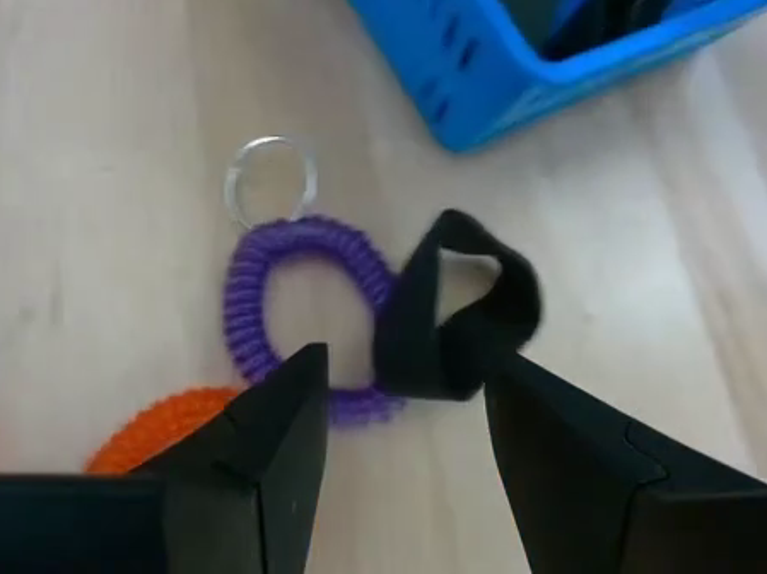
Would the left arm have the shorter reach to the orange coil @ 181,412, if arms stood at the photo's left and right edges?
Yes.
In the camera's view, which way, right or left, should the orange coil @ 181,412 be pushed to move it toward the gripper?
Right.
